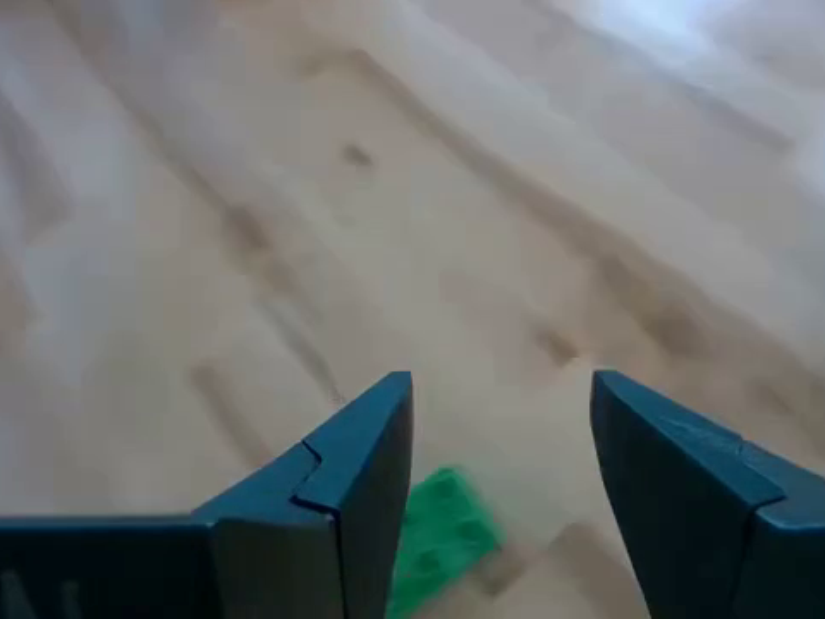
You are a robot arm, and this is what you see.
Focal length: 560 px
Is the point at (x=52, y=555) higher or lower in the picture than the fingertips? lower
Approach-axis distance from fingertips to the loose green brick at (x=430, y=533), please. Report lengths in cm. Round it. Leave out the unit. 5
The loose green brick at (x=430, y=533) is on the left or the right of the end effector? left
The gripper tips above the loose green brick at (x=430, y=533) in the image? yes
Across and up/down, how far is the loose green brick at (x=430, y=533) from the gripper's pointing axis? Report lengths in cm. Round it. left by 2 and down by 8
